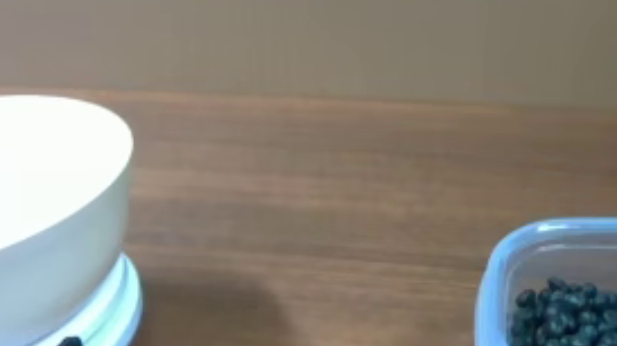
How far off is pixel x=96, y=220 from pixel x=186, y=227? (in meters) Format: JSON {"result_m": 0.164}
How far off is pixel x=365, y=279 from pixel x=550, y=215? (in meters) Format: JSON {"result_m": 0.133}
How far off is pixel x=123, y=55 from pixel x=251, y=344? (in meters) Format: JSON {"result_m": 0.382}
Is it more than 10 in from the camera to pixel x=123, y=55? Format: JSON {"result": true}
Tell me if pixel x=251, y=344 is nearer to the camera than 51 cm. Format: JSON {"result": true}
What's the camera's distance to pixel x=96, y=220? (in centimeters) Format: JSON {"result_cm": 33.0}
